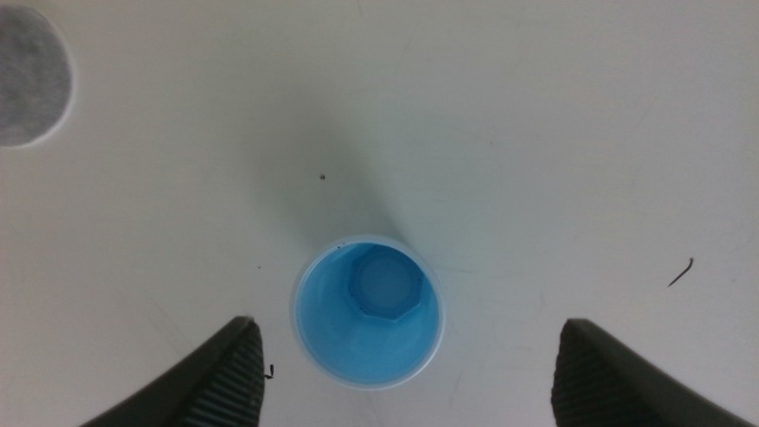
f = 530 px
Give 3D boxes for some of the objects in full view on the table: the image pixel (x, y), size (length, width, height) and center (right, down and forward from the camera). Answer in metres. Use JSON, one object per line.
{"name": "blue plastic cup", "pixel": [368, 311], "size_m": [0.068, 0.059, 0.077], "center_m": [-0.003, 0.045, 0.273]}

